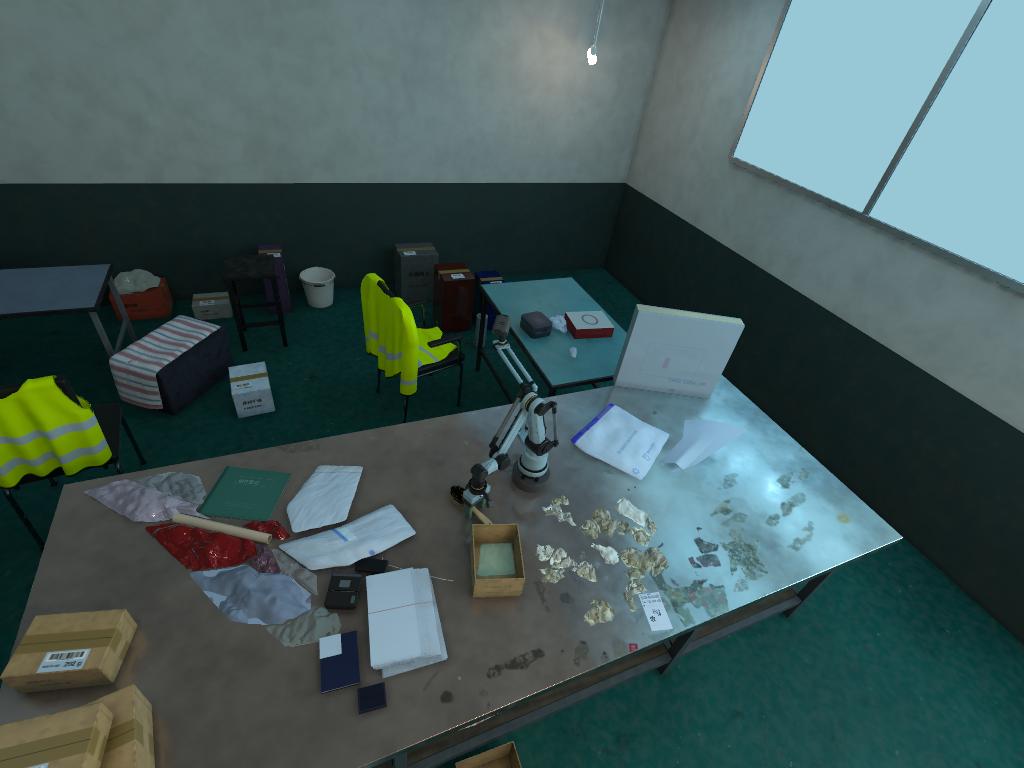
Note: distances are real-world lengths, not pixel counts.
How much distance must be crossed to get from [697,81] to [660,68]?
0.52 meters

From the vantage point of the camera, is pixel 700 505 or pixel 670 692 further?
pixel 670 692

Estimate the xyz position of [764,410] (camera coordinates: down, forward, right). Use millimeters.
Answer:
(210, 3982, 2005)

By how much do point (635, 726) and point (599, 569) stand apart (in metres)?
0.89

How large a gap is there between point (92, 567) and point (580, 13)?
468.3 centimetres

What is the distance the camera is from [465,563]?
1758mm

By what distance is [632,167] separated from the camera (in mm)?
5007

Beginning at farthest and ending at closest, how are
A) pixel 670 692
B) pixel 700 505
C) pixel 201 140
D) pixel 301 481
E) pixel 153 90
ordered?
pixel 201 140, pixel 153 90, pixel 670 692, pixel 700 505, pixel 301 481

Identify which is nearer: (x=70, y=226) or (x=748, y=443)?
(x=748, y=443)

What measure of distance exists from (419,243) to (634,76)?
244.0 centimetres

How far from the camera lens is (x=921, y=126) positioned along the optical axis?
273.9 centimetres

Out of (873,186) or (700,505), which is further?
(873,186)

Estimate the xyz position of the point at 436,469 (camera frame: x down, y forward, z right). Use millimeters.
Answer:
(353, 2073, -312)

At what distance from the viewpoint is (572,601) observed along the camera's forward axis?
1.70 meters

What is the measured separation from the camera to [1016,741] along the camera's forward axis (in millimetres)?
2292

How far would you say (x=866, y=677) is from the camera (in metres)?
2.43

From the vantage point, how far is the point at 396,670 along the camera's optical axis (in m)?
1.46

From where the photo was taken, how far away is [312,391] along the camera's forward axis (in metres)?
3.52

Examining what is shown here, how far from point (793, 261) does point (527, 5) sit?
277.6 cm

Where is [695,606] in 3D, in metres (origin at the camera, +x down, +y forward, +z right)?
(0.772, 1.741, 0.637)

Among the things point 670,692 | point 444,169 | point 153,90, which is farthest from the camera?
point 444,169

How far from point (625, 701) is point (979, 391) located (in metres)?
2.47

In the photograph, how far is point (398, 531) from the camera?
1790mm
